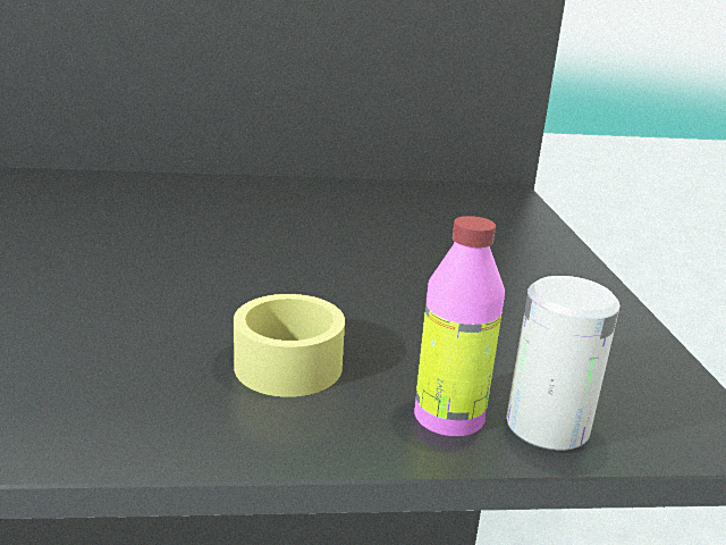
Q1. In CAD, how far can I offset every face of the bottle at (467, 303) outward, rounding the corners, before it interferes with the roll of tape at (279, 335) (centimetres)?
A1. 7.4cm.

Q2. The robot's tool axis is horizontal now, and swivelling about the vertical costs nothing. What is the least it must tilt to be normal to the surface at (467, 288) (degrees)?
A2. 26 degrees.

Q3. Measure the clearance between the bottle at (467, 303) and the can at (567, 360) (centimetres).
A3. 1.7cm.

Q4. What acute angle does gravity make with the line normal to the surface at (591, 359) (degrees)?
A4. 90 degrees.

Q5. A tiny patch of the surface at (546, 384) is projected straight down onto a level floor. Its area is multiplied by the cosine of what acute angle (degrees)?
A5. 90 degrees.

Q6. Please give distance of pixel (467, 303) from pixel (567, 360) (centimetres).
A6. 8.3cm.

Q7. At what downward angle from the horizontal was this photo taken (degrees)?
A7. 24 degrees.

